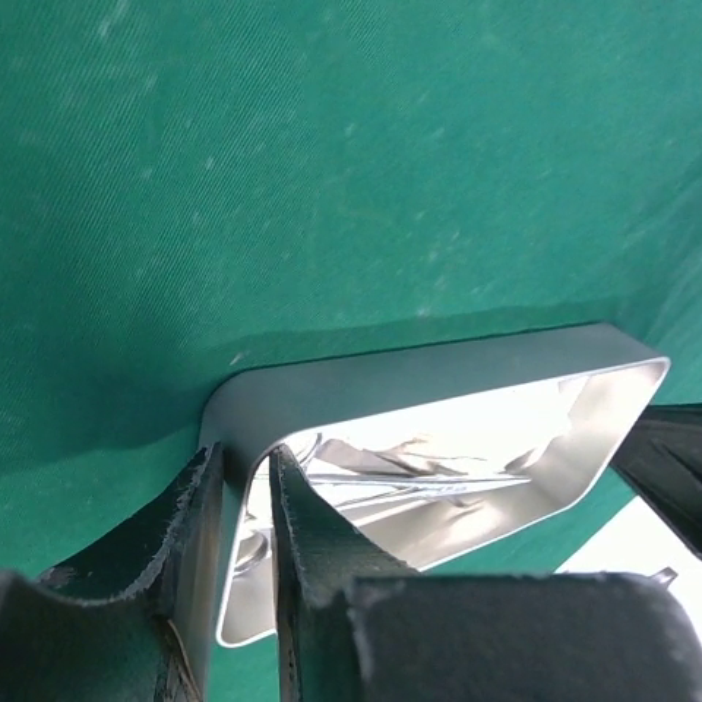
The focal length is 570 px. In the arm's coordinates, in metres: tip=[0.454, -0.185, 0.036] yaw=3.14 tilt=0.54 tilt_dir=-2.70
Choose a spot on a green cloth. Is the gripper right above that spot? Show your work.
Green cloth: pixel (82, 211)
Going straight down, the gripper lands at: (247, 449)
Offset right in the picture ≈ -0.027 m
Offset up in the picture ≈ 0.065 m
Picture right, in the arm's axes = (cos(yaw), sin(yaw)) = (cos(3.14), sin(3.14)) = (-1.000, 0.002)
Picture up, in the arm's axes = (-sin(yaw), cos(yaw)) = (-0.002, -1.000)
Move = offset right × picture right + offset up × picture up = -0.027 × (-1.000, 0.002) + 0.065 × (-0.002, -1.000) = (0.027, -0.065) m
Goal = tip + move = (0.454, -0.185) + (0.027, -0.065) = (0.481, -0.250) m
Length of the move = √(0.027² + (-0.065)²) = 0.070 m
Lined up (within 0.02 m)? 0.070 ≥ 0.02, so no
